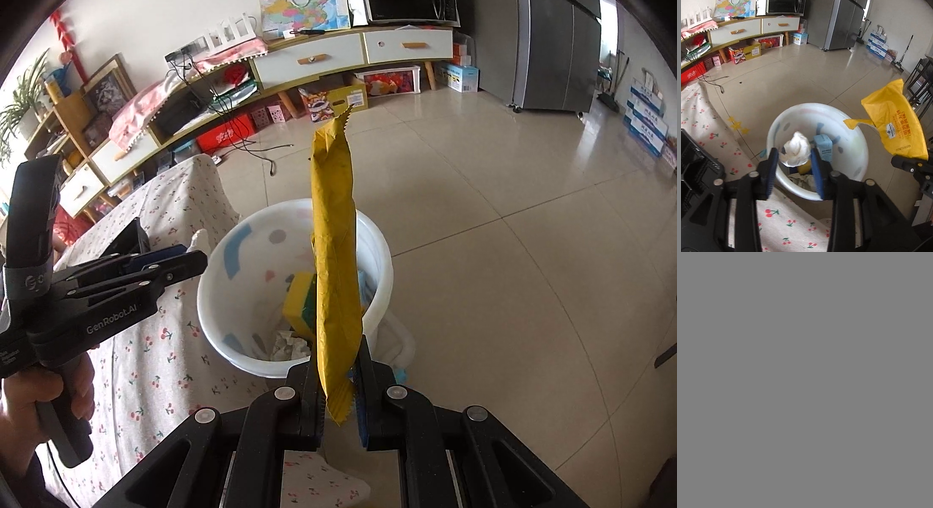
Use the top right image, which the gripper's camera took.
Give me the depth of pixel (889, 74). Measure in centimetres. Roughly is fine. I'd estimate 148 cm.
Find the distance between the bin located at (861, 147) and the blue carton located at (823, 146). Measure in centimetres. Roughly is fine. Around 9 cm, point to point.
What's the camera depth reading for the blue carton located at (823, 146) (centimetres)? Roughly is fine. Close to 27 cm.
